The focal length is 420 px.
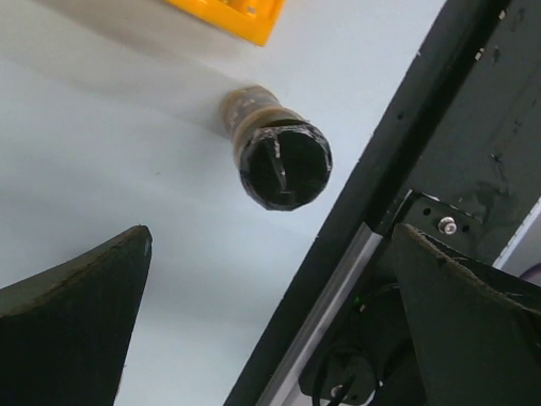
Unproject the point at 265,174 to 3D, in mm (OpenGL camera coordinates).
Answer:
(-2, 12, -177)

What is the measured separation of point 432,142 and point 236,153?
176mm

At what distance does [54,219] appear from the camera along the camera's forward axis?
0.278 metres

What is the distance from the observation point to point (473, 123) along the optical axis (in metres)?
0.301

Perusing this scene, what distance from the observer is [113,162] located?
270 mm

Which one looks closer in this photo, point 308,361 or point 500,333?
point 500,333

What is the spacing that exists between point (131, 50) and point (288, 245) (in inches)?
6.78

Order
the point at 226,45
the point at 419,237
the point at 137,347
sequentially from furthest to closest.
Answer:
the point at 137,347 > the point at 226,45 > the point at 419,237

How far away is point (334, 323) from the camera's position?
35.3 cm

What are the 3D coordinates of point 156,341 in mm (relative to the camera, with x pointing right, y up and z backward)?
(-90, -108, -332)

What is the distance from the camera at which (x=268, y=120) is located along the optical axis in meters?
0.179

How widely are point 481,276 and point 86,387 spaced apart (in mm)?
97

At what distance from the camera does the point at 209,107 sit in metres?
0.267

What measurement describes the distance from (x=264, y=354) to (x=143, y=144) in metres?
0.208

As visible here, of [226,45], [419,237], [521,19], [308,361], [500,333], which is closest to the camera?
[500,333]

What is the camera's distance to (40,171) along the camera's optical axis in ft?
0.867

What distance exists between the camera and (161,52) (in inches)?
9.79

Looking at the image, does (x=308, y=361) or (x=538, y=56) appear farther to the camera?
(x=308, y=361)

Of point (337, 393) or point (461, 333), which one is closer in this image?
point (461, 333)

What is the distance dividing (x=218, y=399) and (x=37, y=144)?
0.254 metres

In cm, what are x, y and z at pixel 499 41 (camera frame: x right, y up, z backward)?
(16.0, 11.3, -28.2)

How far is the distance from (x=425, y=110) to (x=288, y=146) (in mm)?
176

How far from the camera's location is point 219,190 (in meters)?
0.291
